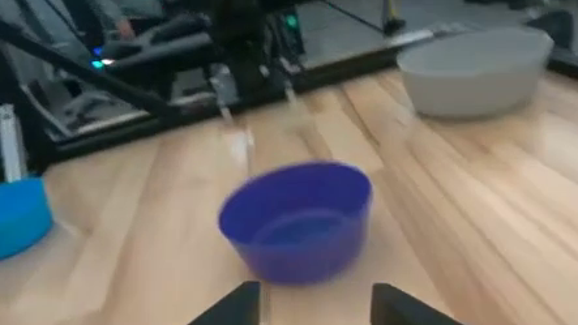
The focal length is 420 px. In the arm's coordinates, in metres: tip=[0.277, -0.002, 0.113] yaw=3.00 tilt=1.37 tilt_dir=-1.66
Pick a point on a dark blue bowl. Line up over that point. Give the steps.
Dark blue bowl: pixel (298, 222)
Where the gripper would land: below the picture
Offset right in the picture ≈ -0.026 m
Offset up in the picture ≈ 0.234 m
Picture right, in the arm's axes = (cos(yaw), sin(yaw)) = (cos(3.00), sin(3.00)) = (-0.990, 0.141)
Picture up, in the arm's axes = (-sin(yaw), cos(yaw)) = (-0.141, -0.990)
Move = offset right · picture right + offset up · picture up = -0.026 · (-0.990, 0.141) + 0.234 · (-0.141, -0.990) = (-0.007, -0.235) m
New position = tip + move = (0.277, -0.002) + (-0.007, -0.235) = (0.270, -0.237) m
Length of the move = √((-0.007)² + (-0.235)²) = 0.235 m
Lined up before moving (within 0.02 m)? 0.235 ≥ 0.02, so no
